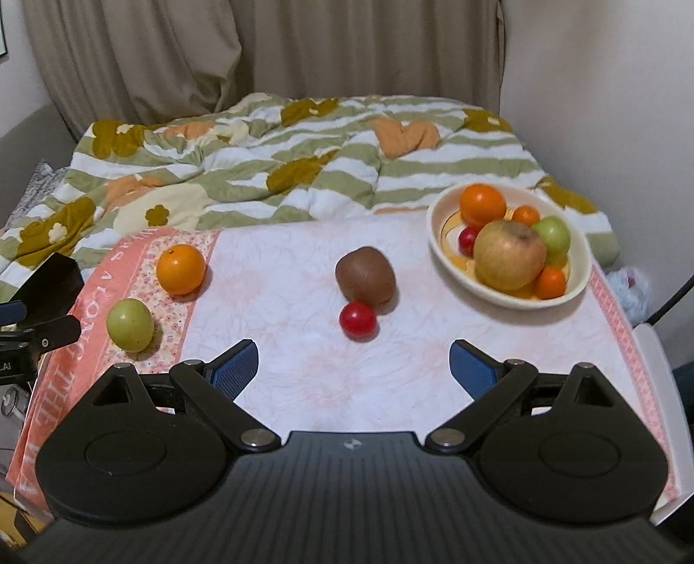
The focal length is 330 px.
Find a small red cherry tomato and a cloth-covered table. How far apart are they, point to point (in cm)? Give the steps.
Small red cherry tomato: pixel (357, 320), depth ≈ 27.8 cm
Cloth-covered table: pixel (304, 369), depth ≈ 27.2 cm
Gap in the image plane ≈ 6.3 cm
Depth gap = 27.8 − 27.2 = 0.6 cm
Straight-line distance = √(gap in the image plane² + depth gap²) = √(6.3² + 0.6²) = 6.3 cm
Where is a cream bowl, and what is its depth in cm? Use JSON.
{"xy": [581, 278], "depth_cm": 28.1}
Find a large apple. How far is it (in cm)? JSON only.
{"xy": [509, 255], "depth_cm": 26.6}
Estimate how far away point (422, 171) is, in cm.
81.7
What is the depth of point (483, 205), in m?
0.348
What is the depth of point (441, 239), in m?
0.358
